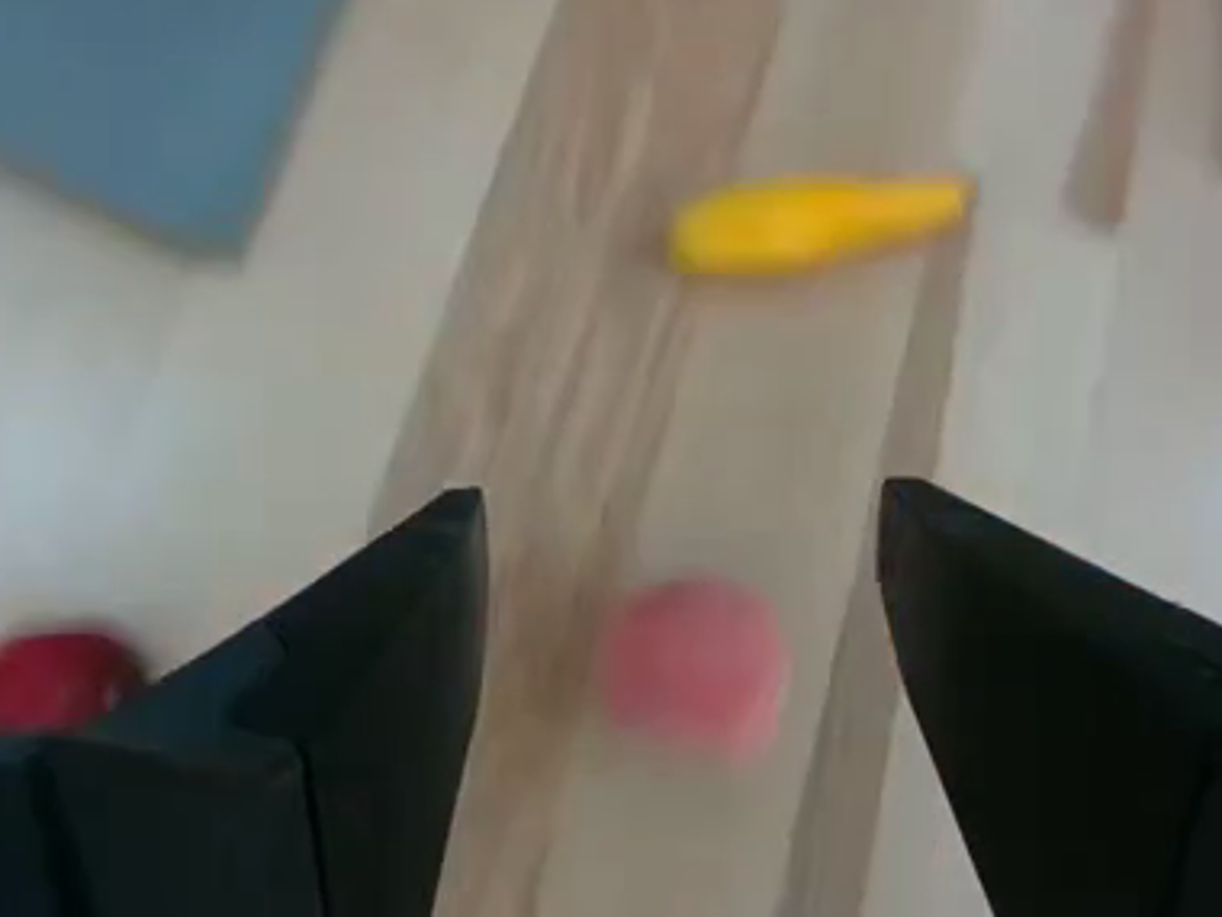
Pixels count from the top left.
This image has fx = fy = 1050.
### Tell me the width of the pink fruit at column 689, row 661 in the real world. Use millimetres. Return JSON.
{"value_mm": 34}

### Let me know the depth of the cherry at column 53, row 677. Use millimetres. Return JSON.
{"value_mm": 157}

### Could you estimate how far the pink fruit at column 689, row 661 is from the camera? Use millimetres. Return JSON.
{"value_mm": 174}

